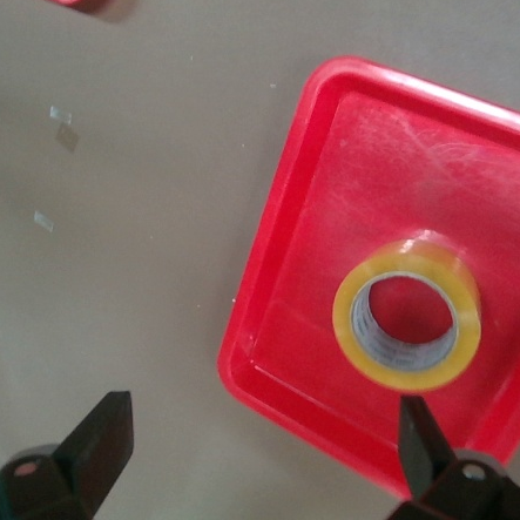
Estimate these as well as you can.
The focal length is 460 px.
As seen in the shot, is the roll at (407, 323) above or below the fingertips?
above

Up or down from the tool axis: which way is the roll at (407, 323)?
down

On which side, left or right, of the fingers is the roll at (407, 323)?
right

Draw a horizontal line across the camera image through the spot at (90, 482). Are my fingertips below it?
no

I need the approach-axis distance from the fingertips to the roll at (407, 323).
23.2 cm

